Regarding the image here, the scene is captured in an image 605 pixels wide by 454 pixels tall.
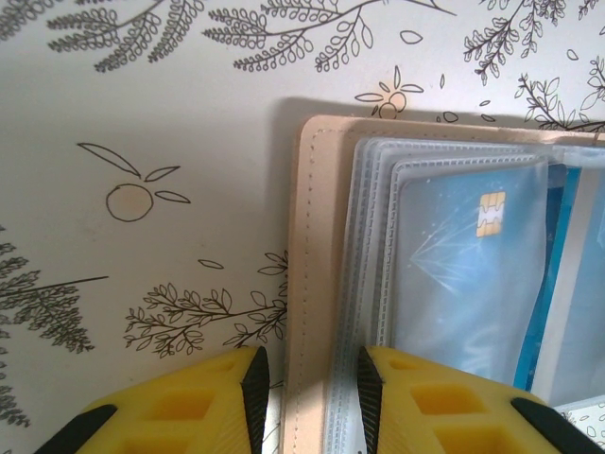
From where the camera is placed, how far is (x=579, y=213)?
0.11m

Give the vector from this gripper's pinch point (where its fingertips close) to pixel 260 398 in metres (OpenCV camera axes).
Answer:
(-0.012, 0.006, -0.008)

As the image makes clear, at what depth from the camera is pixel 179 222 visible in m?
0.08

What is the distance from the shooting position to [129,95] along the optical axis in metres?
0.07

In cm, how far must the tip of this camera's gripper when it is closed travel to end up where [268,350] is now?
1.2

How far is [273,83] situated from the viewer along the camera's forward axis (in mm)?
80

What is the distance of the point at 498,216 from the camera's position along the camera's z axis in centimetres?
9.7

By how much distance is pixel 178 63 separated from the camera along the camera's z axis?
72 mm

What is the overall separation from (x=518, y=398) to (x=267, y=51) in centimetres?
8.2

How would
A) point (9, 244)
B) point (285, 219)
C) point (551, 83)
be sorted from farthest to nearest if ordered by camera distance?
point (551, 83), point (285, 219), point (9, 244)

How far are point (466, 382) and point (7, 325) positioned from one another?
3.48 inches

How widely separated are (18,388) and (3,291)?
2.1 cm

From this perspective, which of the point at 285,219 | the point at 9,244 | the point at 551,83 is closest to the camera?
the point at 9,244

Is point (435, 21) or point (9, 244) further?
point (435, 21)

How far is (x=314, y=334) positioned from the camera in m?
0.09

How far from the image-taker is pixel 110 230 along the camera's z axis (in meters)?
0.07

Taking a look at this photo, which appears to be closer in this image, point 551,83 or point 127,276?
point 127,276

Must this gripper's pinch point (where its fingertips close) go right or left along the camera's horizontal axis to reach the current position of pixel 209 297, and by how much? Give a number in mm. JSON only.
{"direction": "left", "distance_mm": 24}

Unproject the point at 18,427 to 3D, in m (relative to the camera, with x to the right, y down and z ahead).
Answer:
(-0.059, 0.041, 0.075)

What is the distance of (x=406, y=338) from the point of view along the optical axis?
96mm

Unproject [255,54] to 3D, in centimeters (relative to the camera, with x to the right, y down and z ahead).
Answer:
(-1.1, -3.6, 7.7)

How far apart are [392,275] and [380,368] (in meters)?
0.02

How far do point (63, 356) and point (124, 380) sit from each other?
14 millimetres

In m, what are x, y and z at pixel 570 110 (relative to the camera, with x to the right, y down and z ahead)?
(0.086, -0.038, 0.118)

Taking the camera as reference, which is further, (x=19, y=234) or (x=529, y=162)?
(x=529, y=162)

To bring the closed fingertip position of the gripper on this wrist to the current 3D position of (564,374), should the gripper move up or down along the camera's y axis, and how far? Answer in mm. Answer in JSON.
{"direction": "down", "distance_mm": 18}
